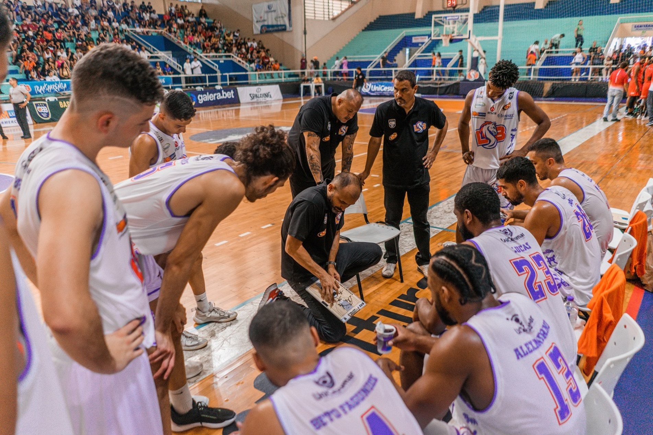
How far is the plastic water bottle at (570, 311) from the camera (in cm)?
293.8
